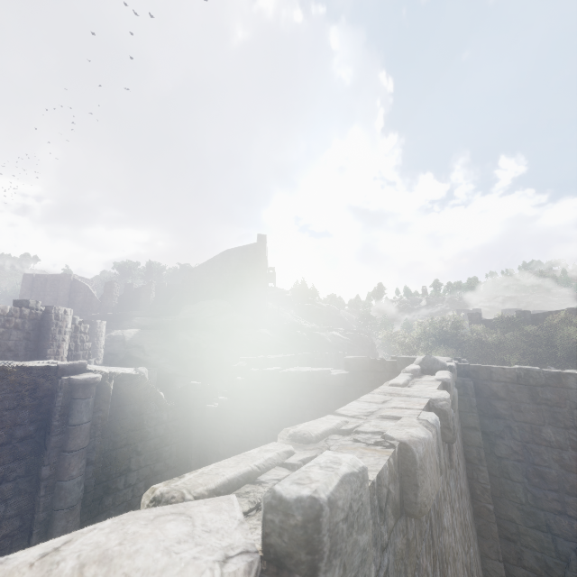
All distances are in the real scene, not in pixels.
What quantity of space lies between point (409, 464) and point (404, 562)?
0.44m

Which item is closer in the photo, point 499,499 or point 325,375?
point 499,499

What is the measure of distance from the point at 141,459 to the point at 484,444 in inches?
405

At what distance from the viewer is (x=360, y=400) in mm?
2738

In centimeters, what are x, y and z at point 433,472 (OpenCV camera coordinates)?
(86, 110, 171)

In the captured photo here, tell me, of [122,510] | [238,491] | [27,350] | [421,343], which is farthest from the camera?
[421,343]

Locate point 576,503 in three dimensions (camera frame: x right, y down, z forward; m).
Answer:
(5.73, 4.28, 5.74)

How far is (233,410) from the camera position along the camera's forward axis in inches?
428

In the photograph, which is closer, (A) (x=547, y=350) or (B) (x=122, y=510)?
(B) (x=122, y=510)

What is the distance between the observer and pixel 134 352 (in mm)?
26953

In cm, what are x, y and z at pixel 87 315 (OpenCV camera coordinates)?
(-2534, 336, 3644)

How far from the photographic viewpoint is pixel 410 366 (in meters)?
4.87

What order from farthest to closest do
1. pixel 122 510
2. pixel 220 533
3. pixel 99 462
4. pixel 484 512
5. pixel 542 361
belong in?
pixel 542 361 > pixel 122 510 > pixel 99 462 > pixel 484 512 > pixel 220 533

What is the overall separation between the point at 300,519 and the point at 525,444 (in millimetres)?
8106

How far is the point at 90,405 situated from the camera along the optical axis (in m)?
8.27

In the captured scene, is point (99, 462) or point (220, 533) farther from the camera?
point (99, 462)

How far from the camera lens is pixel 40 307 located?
44.5 feet

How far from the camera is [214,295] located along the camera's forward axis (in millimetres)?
38156

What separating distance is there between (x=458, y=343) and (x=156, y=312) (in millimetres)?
34276

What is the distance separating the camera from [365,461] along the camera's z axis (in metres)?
1.35

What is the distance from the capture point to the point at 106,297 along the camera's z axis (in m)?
36.7

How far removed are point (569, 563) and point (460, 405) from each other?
10.6 feet

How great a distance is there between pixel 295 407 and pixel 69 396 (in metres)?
6.53
